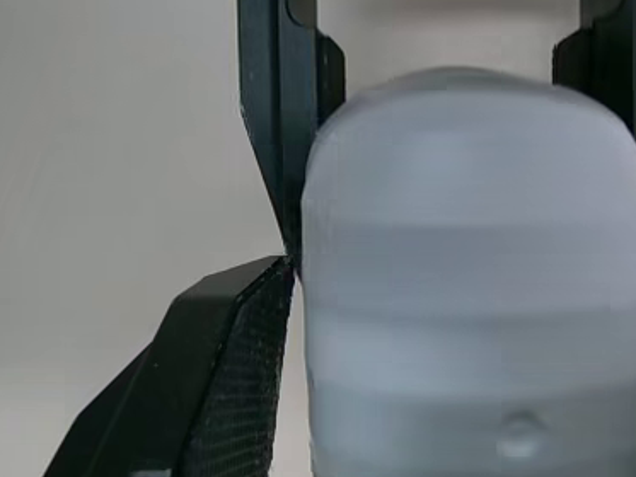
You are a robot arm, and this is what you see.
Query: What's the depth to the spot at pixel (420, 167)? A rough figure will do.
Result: 7 centimetres
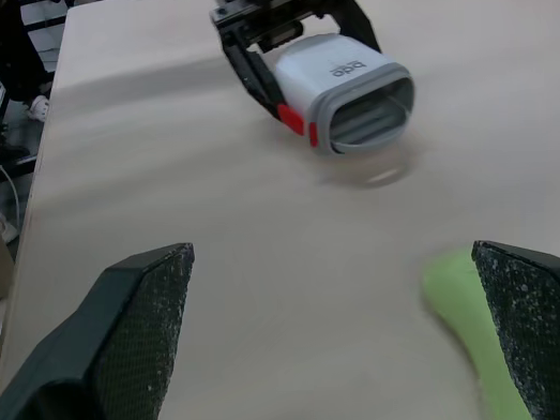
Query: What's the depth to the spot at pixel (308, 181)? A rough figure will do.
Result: 25 centimetres
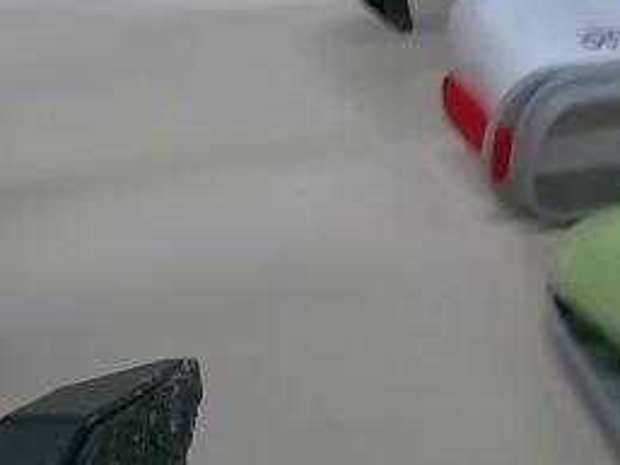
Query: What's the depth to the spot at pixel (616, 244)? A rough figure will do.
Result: 20 centimetres
